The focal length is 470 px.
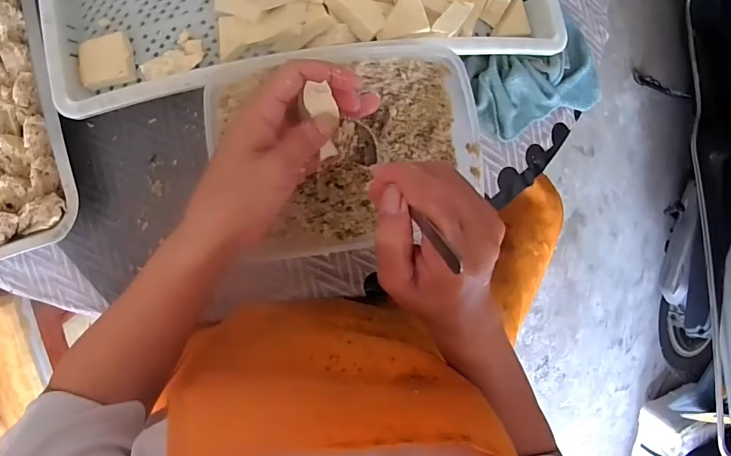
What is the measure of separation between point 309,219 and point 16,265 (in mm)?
289

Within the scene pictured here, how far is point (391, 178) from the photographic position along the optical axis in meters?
0.25

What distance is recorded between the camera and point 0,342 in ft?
1.56

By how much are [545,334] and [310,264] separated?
41.80 inches

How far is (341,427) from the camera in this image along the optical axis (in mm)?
212

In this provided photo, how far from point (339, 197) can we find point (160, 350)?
0.596ft

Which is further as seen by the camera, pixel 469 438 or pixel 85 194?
pixel 85 194

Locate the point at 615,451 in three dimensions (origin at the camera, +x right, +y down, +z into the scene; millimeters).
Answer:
(991, 756, 1399)

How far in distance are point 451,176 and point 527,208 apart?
0.36 metres

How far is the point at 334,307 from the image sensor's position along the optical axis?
0.39 meters

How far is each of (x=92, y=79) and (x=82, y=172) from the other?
0.09 m

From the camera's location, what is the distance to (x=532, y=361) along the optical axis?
1.28 m

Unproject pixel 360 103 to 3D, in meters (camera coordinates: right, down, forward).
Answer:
(-0.001, -0.087, 0.319)

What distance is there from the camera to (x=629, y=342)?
1329mm

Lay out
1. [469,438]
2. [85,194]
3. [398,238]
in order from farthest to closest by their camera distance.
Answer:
[85,194]
[398,238]
[469,438]

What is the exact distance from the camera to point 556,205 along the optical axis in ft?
1.97

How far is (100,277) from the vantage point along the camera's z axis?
0.38 metres

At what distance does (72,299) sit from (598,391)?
58.78 inches

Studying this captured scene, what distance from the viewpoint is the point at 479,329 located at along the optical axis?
0.31 metres

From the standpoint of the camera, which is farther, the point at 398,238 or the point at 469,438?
the point at 398,238

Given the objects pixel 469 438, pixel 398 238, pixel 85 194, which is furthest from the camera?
pixel 85 194

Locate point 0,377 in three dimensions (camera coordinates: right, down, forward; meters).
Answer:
(-0.506, 0.202, 0.476)
